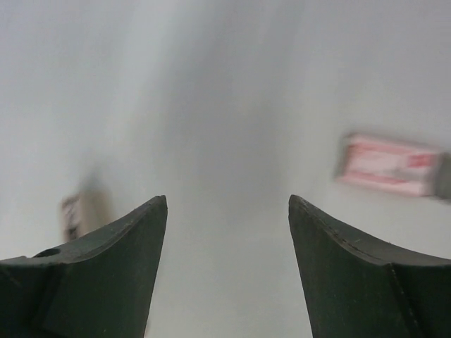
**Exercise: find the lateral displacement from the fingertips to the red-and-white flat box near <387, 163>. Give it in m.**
right: 0.135 m

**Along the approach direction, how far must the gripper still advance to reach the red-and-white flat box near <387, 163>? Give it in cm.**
approx. 6.9 cm

